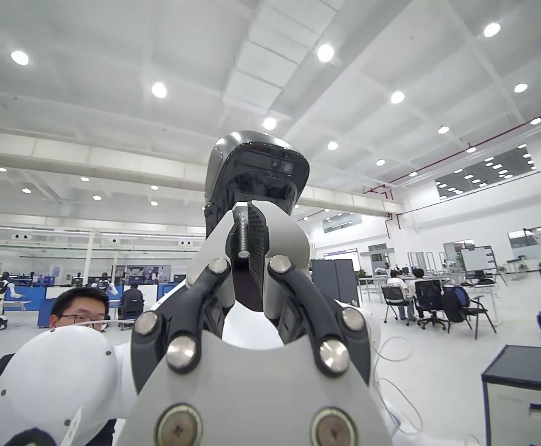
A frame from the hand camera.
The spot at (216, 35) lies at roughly 282.8 cm from the camera.
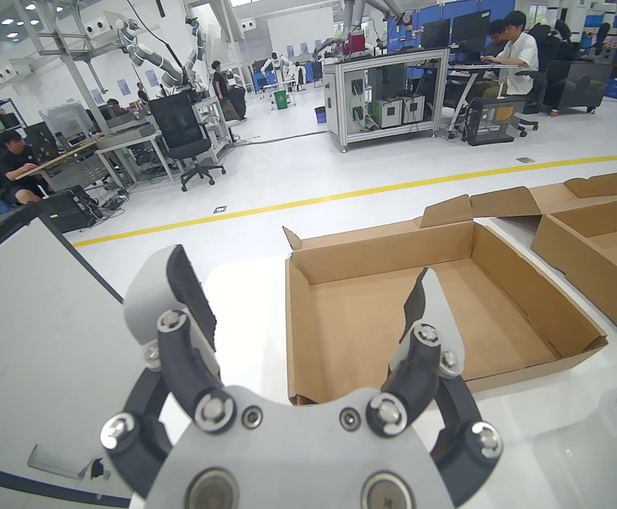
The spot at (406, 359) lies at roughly 7.6 cm from the camera.
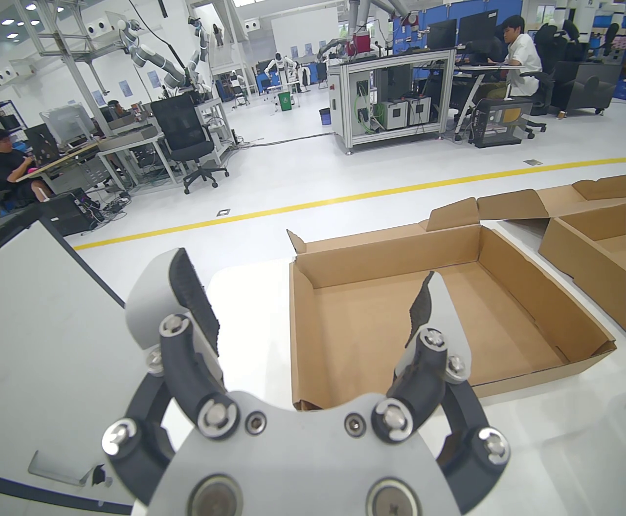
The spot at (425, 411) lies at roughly 6.6 cm from the camera.
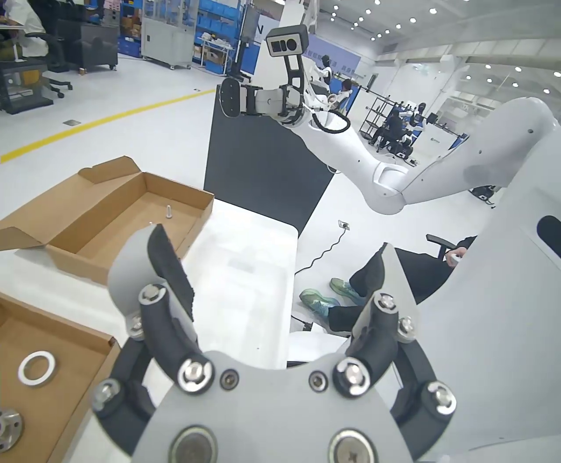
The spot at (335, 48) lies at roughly 560.6 cm from the camera.
